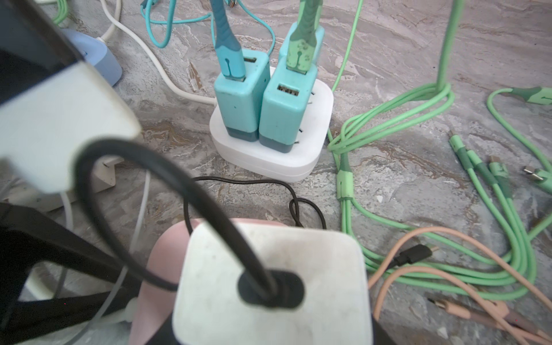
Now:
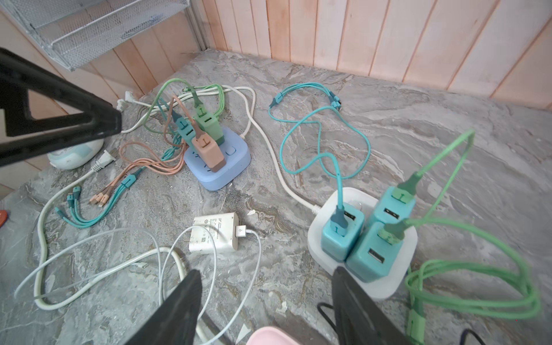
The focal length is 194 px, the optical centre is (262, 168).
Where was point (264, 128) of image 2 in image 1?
[139, 34]
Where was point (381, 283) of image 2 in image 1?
[302, 150]
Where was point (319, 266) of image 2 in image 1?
[235, 166]
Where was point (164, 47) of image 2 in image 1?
out of view
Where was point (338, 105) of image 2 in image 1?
[230, 1]
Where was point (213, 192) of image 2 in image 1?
hidden
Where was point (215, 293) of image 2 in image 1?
hidden
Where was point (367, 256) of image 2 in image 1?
[277, 93]
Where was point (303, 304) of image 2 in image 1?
hidden
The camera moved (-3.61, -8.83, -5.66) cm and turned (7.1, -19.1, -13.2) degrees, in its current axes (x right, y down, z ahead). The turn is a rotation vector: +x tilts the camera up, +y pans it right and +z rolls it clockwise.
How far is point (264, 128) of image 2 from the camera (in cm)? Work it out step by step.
In image 1: (139, 34)
Lens distortion: small, but non-square pixels can throw off triangulation
Estimated depth ≈ 38.7 cm
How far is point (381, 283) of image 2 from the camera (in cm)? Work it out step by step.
In image 1: (302, 150)
Lens distortion: small, but non-square pixels can throw off triangulation
Estimated depth ≈ 18.7 cm
